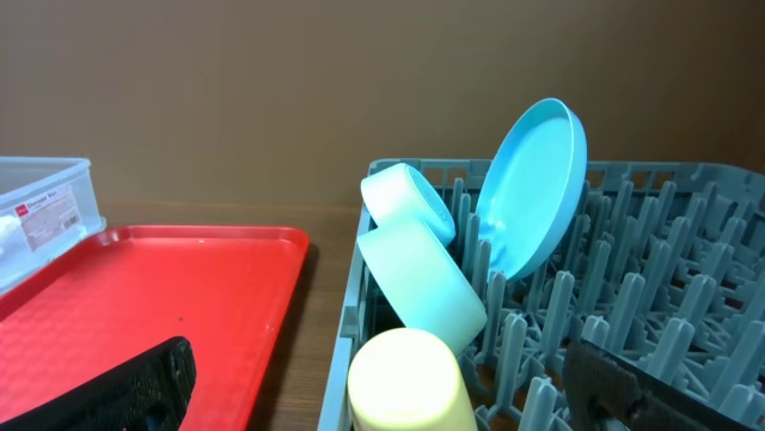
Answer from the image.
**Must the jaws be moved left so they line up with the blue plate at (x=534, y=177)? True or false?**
false

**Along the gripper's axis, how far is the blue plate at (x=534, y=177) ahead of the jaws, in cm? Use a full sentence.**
The fingertips would come level with the blue plate at (x=534, y=177) after a forward move of 32.3cm.

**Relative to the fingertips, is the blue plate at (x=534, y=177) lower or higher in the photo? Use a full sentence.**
In the photo, the blue plate at (x=534, y=177) appears higher than the fingertips.

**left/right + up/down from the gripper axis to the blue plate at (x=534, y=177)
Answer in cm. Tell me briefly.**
Go 16.5cm to the right and 6.5cm down.

